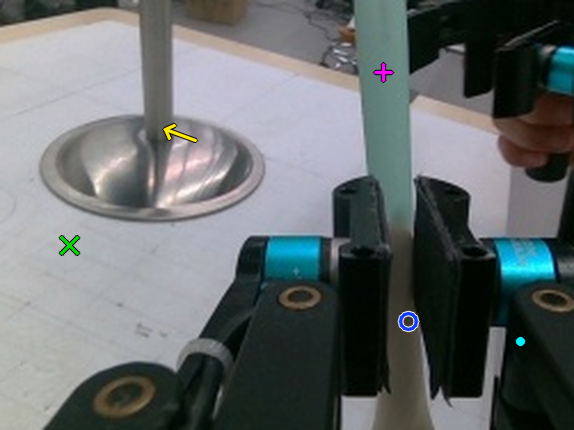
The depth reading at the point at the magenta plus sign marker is 0.109 m.
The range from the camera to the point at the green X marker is 0.284 m.
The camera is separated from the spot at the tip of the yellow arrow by 0.347 m.
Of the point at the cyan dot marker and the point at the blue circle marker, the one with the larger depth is the point at the blue circle marker.
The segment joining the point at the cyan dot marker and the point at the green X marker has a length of 0.265 m.
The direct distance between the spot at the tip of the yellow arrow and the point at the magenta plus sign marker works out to 0.261 m.
